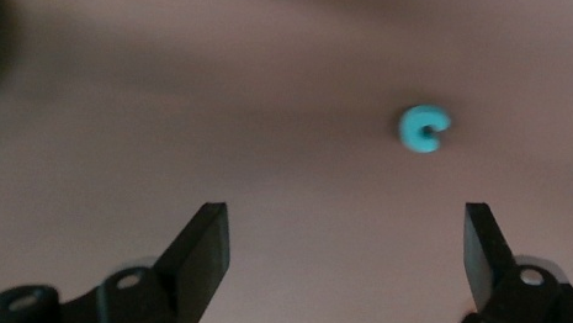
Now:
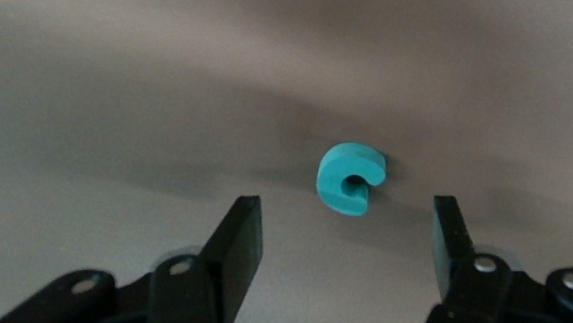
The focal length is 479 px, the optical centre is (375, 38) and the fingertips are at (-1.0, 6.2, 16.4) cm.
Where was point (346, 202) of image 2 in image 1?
[421, 143]
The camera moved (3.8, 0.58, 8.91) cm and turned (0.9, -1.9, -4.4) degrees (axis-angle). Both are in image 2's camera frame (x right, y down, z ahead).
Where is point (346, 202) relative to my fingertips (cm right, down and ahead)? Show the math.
In image 1: (421, 143)
Lens distortion: small
Corrected for the turn = (421, 143) rotated by (-0.9, 1.9, 4.4) degrees = (429, 155)
Parallax in x = 429 - 346 = 83 px
Pixels from centre = 429 - 375 = 54 px
Depth = (focal length * move right - pixels from centre * move ahead) / parallax = (479 * 3.8 - 54 * 8.91) / 83 = (1820.2 - 481.14) / 83 = 1339.06 / 83 = 16.1 cm
Right of the camera = (x - centre x) * depth / focal length = (346 - 375) * 16.1 / 479 = -1.0 cm
Down from the camera = (y - centre y) * depth / focal length = (202 - 38) * 16.1 / 479 = 5.5 cm
Offset = (right, down, depth) - fingertips = (-1.0, 5.5, 16.1) - (-1.0, 6.2, 16.4) = (0.0, -0.7, -0.3) cm
Between the fingers? yes
